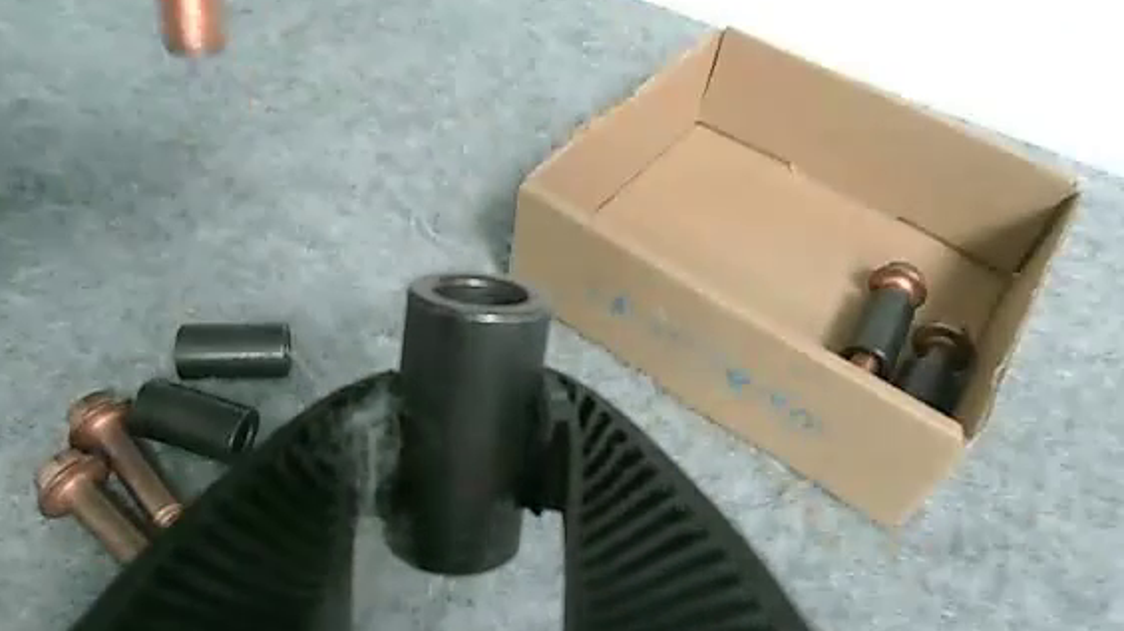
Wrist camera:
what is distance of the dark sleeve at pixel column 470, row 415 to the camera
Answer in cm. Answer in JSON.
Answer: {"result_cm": 11.0}
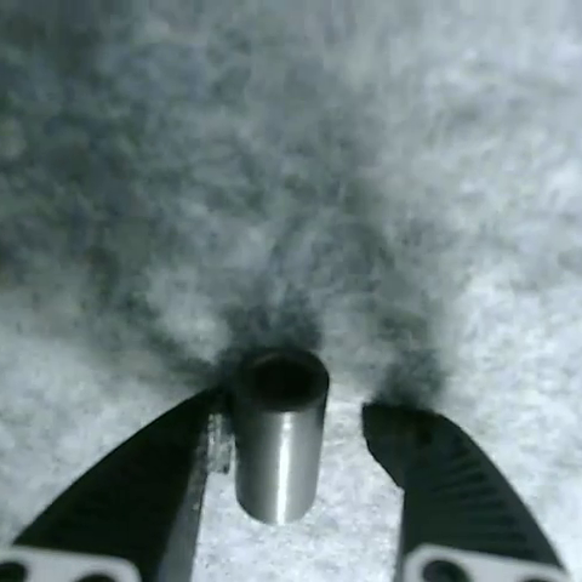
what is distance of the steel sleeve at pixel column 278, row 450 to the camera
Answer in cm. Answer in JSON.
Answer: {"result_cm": 9.6}
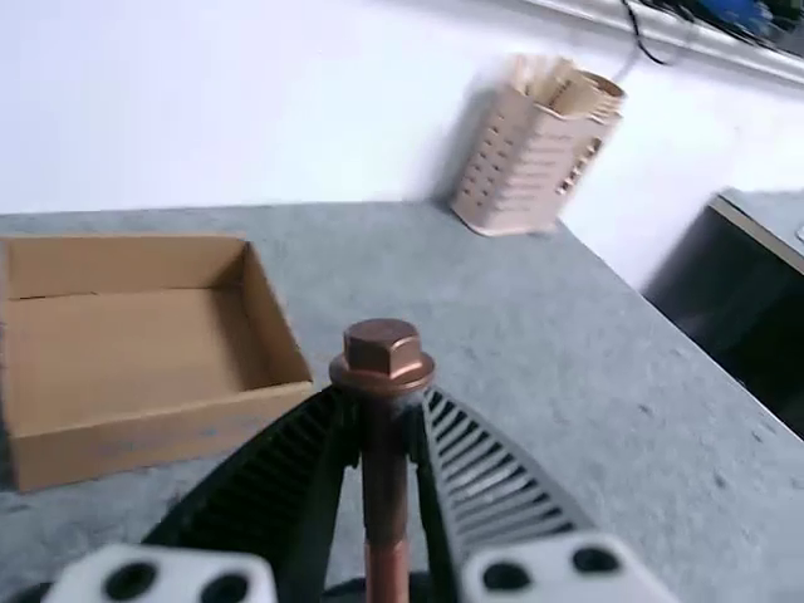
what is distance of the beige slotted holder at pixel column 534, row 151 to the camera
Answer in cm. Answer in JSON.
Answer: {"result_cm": 64.1}
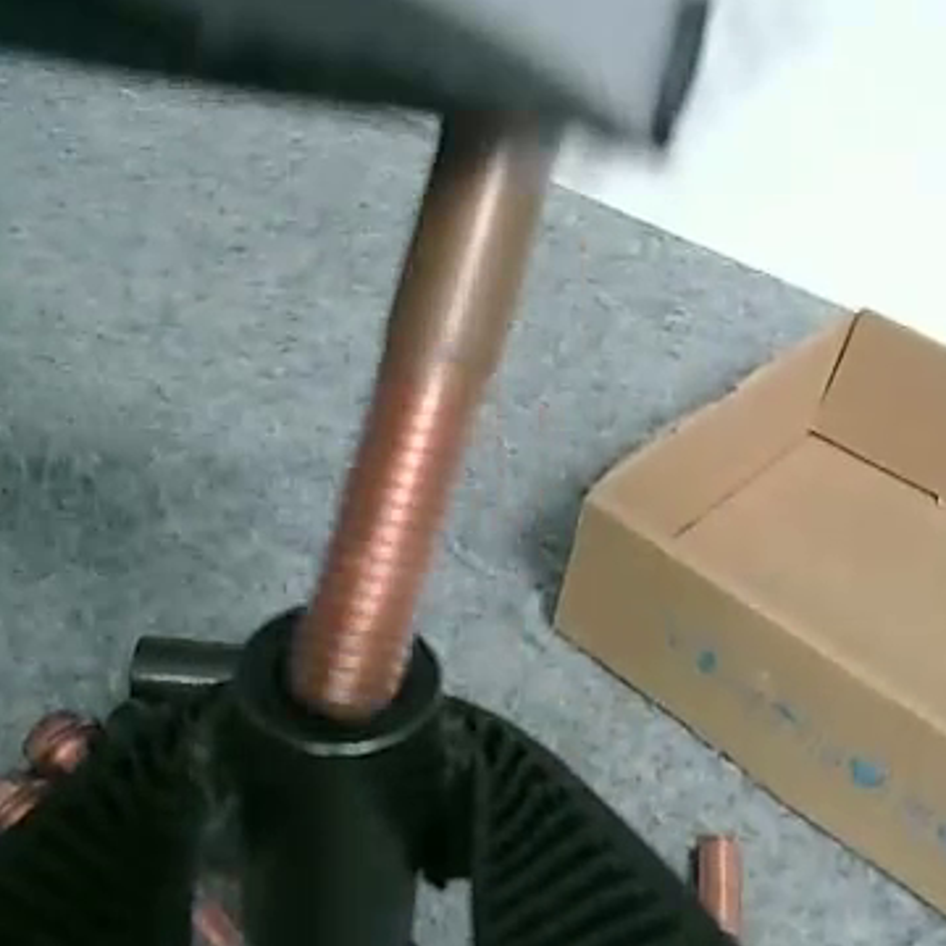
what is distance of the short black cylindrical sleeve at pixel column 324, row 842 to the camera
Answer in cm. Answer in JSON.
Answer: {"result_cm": 11.1}
